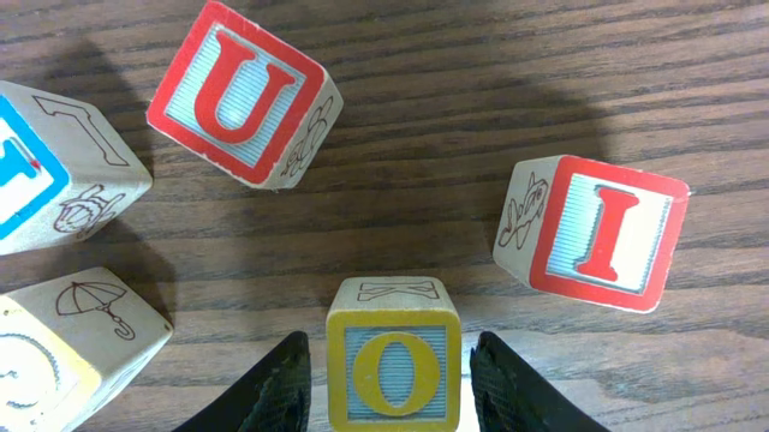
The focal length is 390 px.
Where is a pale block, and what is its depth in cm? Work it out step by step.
Position in the image: (393, 328)
Edges: (328, 354), (460, 354)
Apparent span = 460 - 328 = 132 px
True span: about 2.9 cm
Depth = focal length * true span / apparent span = 390 * 2.9 / 132 = 8.6 cm
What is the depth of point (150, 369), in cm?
11.8
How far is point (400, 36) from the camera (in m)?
0.110
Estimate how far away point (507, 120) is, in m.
0.112
